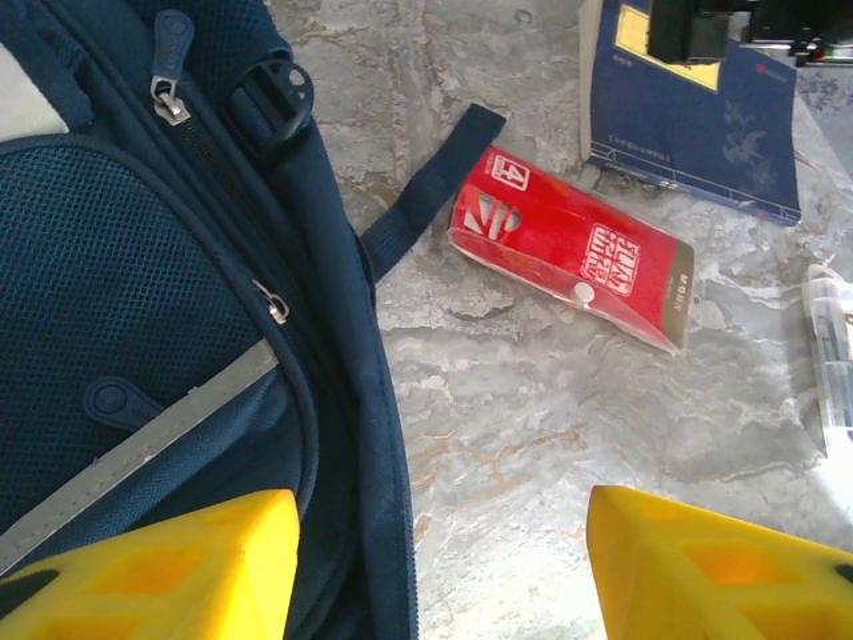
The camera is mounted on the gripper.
- Drawing a vertical line through the dark blue book, how many of the red packet near (520, 220) and the dark blue book lie strictly to its right in the picture: none or one?
- none
- In a horizontally flipped print of this photo, which half, right or left, should you tell a friend to check for the dark blue book?
- left
